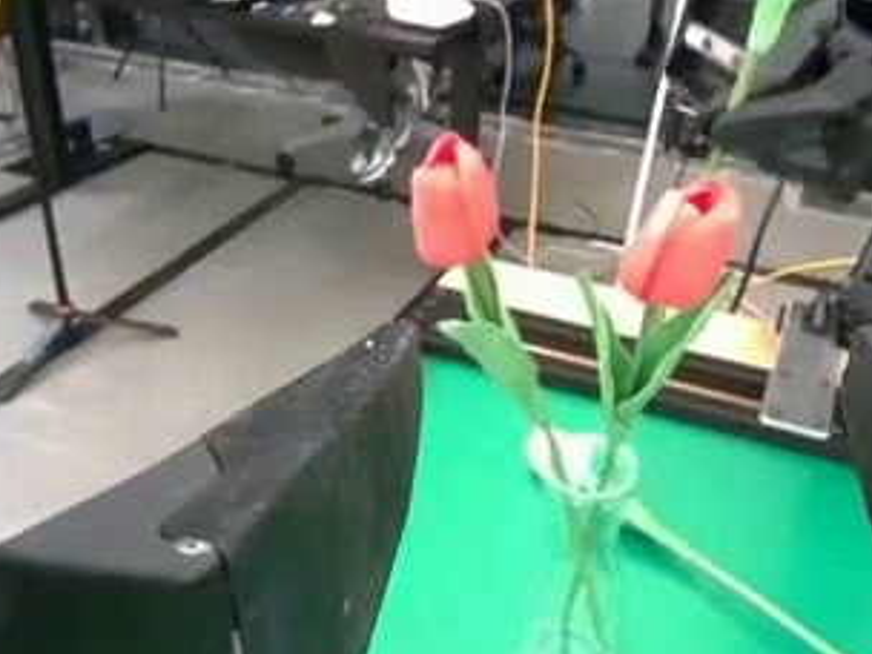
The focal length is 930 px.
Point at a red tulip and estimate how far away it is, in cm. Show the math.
Position in the image: (681, 248)
Opposite edges: (654, 301), (714, 180)
Span in the image = √((714 − 654)² + (301 − 180)²) = 135 px
Physical span ≈ 4.3 cm
Depth = focal length × physical span / span in the image = 930 × 4.3 / 135 = 29.6 cm
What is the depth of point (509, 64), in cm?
236.0
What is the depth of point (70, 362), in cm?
204.1
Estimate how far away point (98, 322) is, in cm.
214.6
